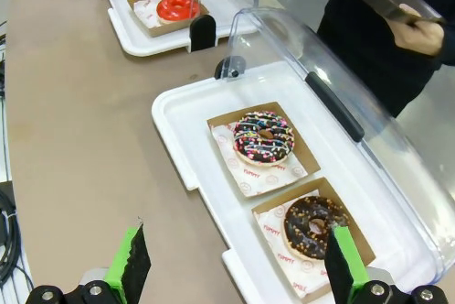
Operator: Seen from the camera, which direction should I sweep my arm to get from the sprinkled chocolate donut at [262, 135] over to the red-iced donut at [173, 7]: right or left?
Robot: left
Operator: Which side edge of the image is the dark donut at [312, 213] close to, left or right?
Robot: right
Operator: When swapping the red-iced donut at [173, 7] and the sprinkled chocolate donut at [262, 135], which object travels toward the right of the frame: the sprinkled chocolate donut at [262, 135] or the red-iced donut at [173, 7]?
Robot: the red-iced donut
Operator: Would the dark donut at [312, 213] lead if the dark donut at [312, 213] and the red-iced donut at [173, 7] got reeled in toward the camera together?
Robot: yes
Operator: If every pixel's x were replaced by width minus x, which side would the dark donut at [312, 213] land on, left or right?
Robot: left
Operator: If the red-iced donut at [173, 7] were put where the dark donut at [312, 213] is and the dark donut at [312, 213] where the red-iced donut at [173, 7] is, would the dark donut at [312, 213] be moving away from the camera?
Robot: yes
